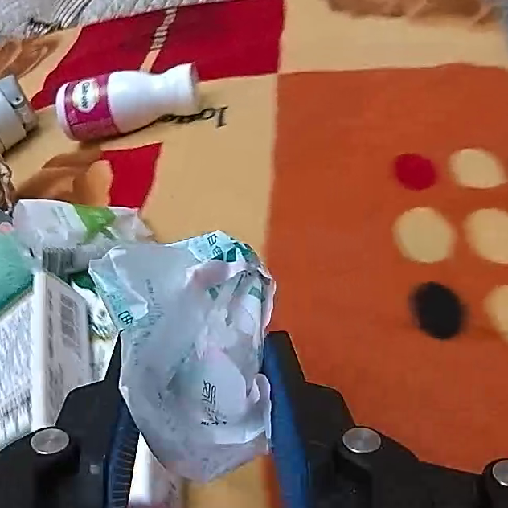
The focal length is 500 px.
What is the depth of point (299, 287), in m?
0.246
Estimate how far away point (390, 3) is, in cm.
42.5
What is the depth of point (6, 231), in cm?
27.5
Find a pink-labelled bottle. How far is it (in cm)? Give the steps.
Location: (119, 102)
Endpoints: (120, 70), (134, 130)
Apparent span = sqrt((134 - 120)^2 + (130 - 70)^2) = 62 px
True span: about 4.8 cm
Distance from the camera = focal length * true span / apparent span = 500 * 4.8 / 62 = 38.7 cm
